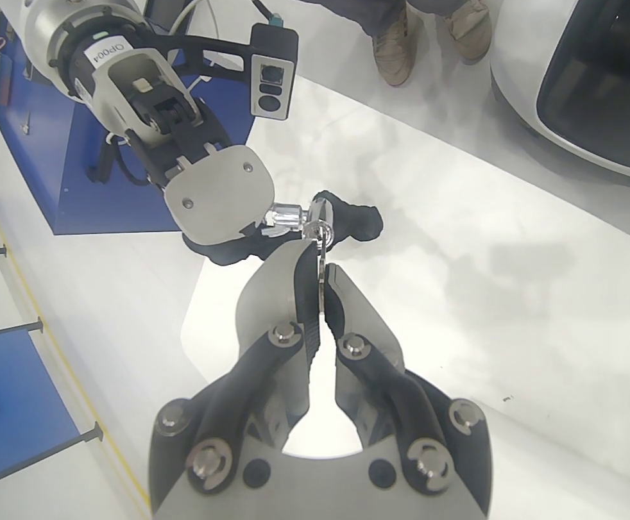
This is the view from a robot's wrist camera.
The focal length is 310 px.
What distance separates the printed label @ x=105, y=49 from the camera?
a: 8.7 cm
b: 4.3 cm
c: 17.6 cm
d: 2.1 cm
c
From the camera's point of view, is the key @ x=322, y=274 or the point at x=100, y=476 farther away?
a: the point at x=100, y=476
b: the key @ x=322, y=274
a
How far does the point at x=423, y=443 lie from the point of view of this shot?
a: 13.4 cm
b: 6.1 cm
b
Distance of the point at x=499, y=106 from camera < 49 cm?
a: No
b: Yes
a
So how far away from us is the point at x=307, y=164 in this picture?
a: 188.3 cm
b: 93.1 cm
c: 22.8 cm
d: 46.0 cm
d
Figure out whether the point at x=494, y=176 or the point at x=620, y=22 is nearer the camera.
a: the point at x=620, y=22
b: the point at x=494, y=176
b
